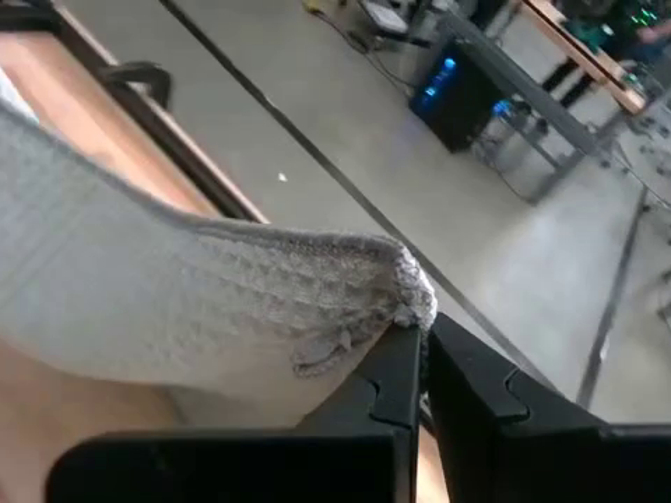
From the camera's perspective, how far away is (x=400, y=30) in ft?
9.509

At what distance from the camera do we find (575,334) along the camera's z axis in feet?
7.290

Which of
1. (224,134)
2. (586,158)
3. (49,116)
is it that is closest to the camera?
(49,116)

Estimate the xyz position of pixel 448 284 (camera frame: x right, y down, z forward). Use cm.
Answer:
(51.7, 15.0, 203.2)

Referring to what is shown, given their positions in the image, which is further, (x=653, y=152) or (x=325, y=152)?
(x=653, y=152)

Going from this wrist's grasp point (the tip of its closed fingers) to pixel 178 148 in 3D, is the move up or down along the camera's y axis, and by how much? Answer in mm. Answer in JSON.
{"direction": "up", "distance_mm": 141}

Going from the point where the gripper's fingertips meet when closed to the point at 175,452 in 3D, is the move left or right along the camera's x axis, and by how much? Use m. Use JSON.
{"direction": "left", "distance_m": 0.033}

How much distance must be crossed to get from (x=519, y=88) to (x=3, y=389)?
2561mm

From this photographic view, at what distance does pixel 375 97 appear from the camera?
277.7 centimetres

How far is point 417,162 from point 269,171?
91.9cm

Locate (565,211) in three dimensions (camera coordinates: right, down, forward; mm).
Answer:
(1616, -280, 3032)

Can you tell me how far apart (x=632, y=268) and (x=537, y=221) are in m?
0.886

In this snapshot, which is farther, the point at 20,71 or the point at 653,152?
the point at 653,152

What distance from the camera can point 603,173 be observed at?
12.569 ft

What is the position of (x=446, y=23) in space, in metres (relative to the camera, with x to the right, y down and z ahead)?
(0.639, -1.309, 2.533)

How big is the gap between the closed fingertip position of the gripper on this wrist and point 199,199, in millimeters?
462

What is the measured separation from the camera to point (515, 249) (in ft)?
8.051

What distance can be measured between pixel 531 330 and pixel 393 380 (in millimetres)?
2256

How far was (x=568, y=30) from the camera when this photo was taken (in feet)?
7.716

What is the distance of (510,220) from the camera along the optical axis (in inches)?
103.53

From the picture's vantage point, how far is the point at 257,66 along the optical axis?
95.41 inches

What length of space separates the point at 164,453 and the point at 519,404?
0.046m

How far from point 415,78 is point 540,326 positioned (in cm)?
170.3

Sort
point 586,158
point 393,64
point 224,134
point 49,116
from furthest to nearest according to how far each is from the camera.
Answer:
point 393,64
point 586,158
point 224,134
point 49,116

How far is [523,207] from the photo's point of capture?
9.135 feet

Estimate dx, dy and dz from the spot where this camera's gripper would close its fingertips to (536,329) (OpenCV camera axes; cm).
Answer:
(95.6, 35.9, 200.7)

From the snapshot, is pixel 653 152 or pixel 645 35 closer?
pixel 645 35
